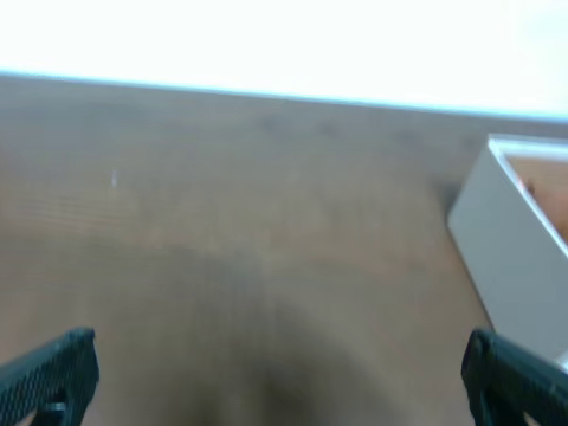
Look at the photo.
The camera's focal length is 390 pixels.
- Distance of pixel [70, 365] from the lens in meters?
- 0.084m.
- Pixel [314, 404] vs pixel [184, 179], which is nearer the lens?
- Pixel [314, 404].
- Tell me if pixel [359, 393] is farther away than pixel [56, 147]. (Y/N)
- N.
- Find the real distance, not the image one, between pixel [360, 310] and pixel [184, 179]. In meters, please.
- 0.238m.
